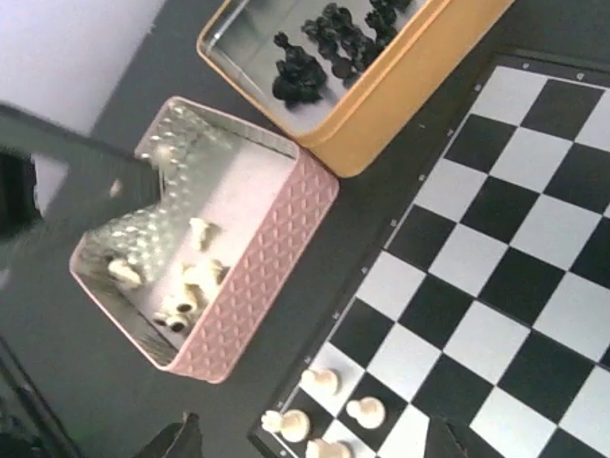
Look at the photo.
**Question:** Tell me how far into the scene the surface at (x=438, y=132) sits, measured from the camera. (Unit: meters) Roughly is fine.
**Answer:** 0.34 m or so.

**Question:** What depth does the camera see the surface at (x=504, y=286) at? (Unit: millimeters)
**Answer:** Its depth is about 264 mm.

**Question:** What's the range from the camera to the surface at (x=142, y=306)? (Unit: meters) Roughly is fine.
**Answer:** It's 0.43 m away.

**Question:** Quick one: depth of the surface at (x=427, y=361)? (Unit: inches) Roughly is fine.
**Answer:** Somewhere near 11 in.

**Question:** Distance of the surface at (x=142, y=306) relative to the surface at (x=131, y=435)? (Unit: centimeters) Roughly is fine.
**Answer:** About 10 cm, straight-line.

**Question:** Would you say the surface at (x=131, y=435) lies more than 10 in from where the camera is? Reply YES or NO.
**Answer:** YES

